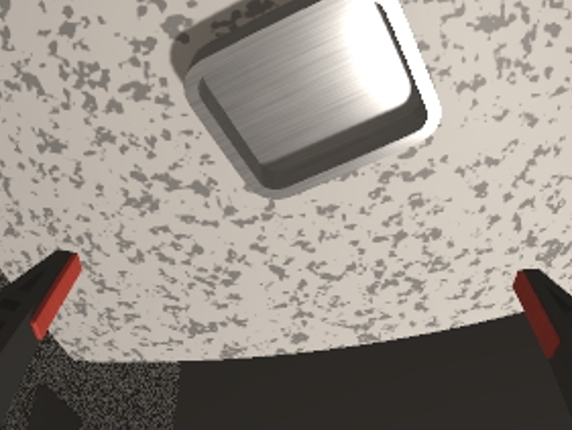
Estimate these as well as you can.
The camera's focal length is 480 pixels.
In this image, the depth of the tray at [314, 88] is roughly 221 millimetres.
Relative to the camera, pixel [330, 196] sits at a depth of 271 millimetres.
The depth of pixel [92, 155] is 250 millimetres.
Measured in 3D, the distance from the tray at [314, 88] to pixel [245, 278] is 145 millimetres.
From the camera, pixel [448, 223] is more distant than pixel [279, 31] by 103 millimetres.
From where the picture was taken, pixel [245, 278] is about 318 millimetres away.
